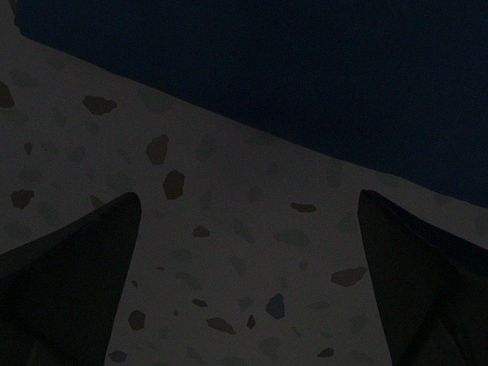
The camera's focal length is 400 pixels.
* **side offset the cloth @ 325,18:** right 33 mm
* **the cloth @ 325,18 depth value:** 174 mm
